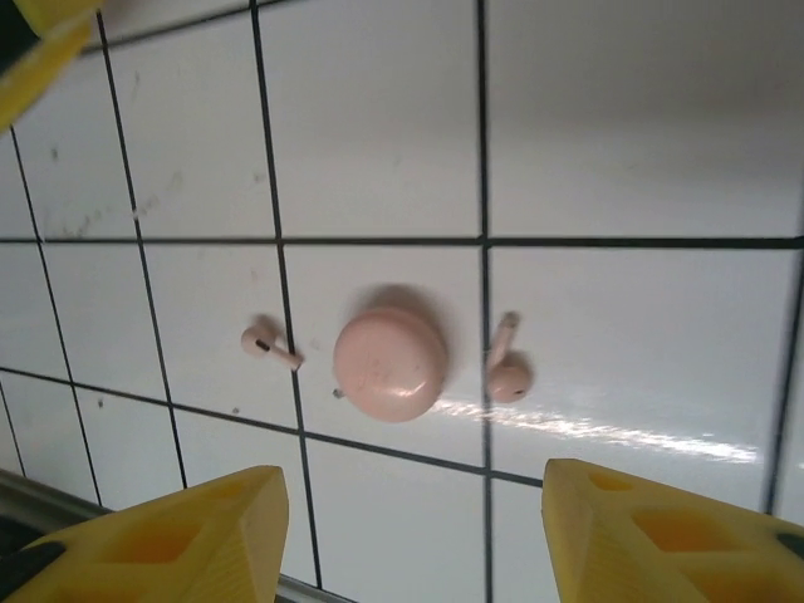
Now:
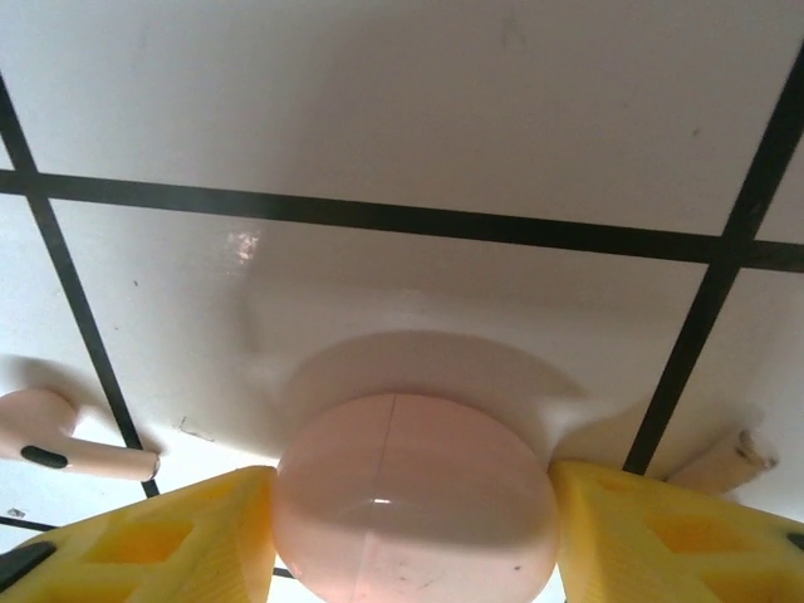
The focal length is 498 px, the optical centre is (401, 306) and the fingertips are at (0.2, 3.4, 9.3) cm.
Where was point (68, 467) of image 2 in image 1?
[268, 352]
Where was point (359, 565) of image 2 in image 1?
[362, 366]
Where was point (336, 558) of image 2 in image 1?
[353, 362]
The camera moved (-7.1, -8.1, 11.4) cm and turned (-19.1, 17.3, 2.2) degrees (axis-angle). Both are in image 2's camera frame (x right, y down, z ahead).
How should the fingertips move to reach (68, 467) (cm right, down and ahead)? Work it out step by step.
Match in image 1: (268, 352)
Lens distortion: small
Without the rotation = (268, 352) rotated by (19.1, -17.3, -2.2) degrees = (78, 186)
Parallax in y = 186 − 467 = -281 px
Pixels from centre = 186 − 306 = -120 px
Depth = (focal length × move down − pixels from centre × move ahead) ÷ parallax = (498 × (-8.1) − (-120) × 11.4) ÷ (-281) = (-4033.8 − (-1368)) ÷ (-281) = -2665.8 ÷ (-281) = 9.5 cm
Right of the camera = (x − centre x) × depth ÷ focal length = (68 − 401) × 9.5 ÷ 498 = -6.4 cm
Down from the camera = (y − centre y) × depth ÷ focal length = (467 − 306) × 9.5 ÷ 498 = 3.1 cm
Offset = (right, down, depth) − fingertips = (-6.4, 3.1, 9.5) − (0.2, 3.4, 9.3) = (-6.6, -0.3, 0.2) cm
Would the fingertips close on that exact spot? no
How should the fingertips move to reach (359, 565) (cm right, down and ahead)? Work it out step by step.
Match in image 1: (362, 366)
Lens distortion: small
Without the rotation = (362, 366) rotated by (19.1, -17.3, -2.2) degrees = (198, 200)
Parallax in y = 200 − 565 = -365 px
Pixels from centre = 200 − 306 = -106 px
Depth = (focal length × move down − pixels from centre × move ahead) ÷ parallax = (498 × (-8.1) − (-106) × 11.4) ÷ (-365) = (-4033.8 − (-1208.4)) ÷ (-365) = -2825.4 ÷ (-365) = 7.7 cm
Right of the camera = (x − centre x) × depth ÷ focal length = (359 − 401) × 7.7 ÷ 498 = -0.6 cm
Down from the camera = (y − centre y) × depth ÷ focal length = (565 − 306) × 7.7 ÷ 498 = 4.0 cm
Offset = (right, down, depth) − fingertips = (-0.6, 4.0, 7.7) − (0.2, 3.4, 9.3) = (-0.8, 0.6, -1.6) cm
Would the fingertips close on that exact spot? yes
